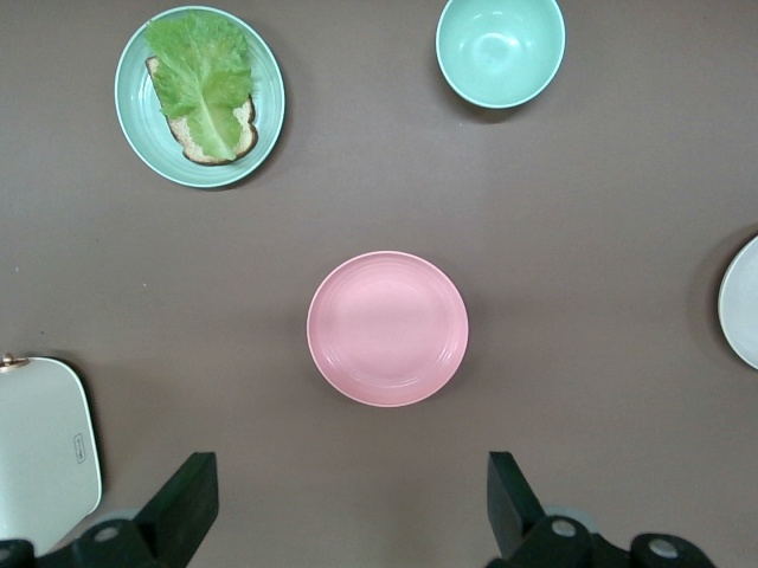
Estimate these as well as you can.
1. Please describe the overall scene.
The photo looks down on a grey-brown surface holding several pieces of round tableware in pink, mint green and white. One mint green plate holds a slice of bread topped with a lettuce leaf, and a white object with rounded corners lies at the left. Dark gripper parts are visible along the bottom edge.
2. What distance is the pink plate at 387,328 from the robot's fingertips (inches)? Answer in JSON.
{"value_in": 16.7}
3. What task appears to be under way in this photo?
The task appears to be assembling a sandwich, as a green leaf has been placed on a slice of bread.
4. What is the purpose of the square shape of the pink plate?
The pink plate is round, not square.
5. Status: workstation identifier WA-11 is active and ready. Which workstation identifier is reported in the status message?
The reported workstation identifier is WA-11.
